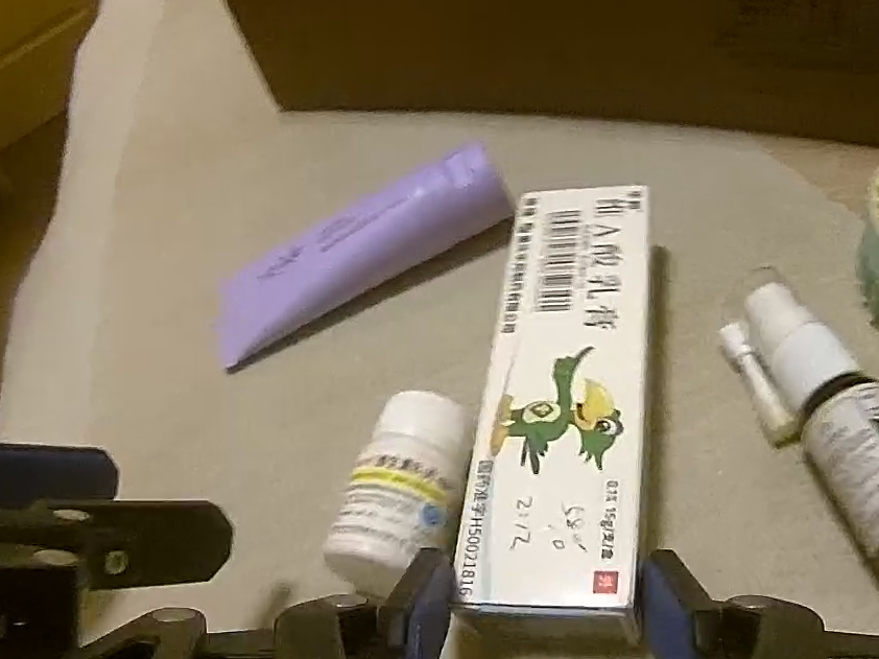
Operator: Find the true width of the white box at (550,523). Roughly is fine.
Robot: 4 centimetres.
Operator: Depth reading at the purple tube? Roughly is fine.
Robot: 24 centimetres.
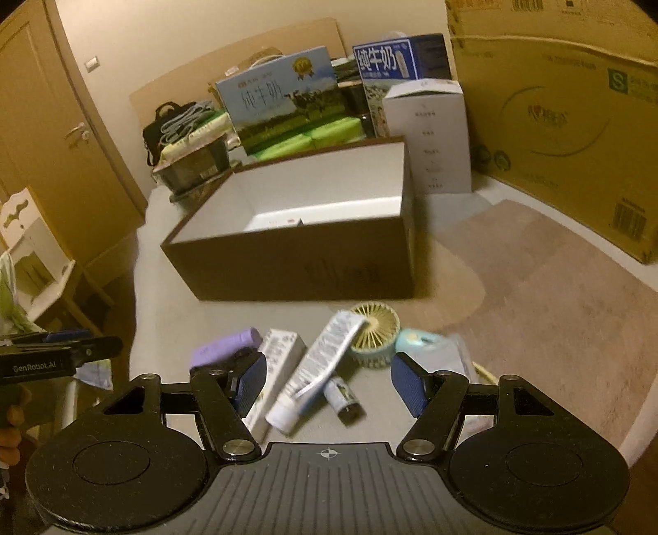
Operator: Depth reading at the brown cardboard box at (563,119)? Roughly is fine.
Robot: 29 centimetres.
